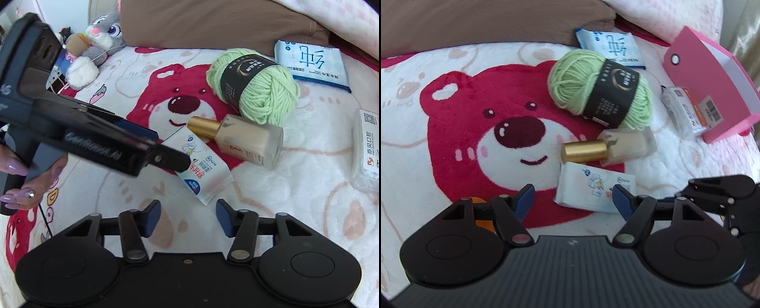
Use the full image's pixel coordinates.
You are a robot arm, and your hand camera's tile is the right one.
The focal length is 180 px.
So how far is the gold cap at (584, 151) from the bear-print blanket at (459, 132) in centimeters?
13.9 cm
How far is the small tissue pack at (594, 192) from the pink box at (713, 87) in centimeters?
26.0 cm
As seen in the photo, which lies farther from the camera: the pink box at (713, 87) or the small tissue pack at (594, 192)?
The pink box
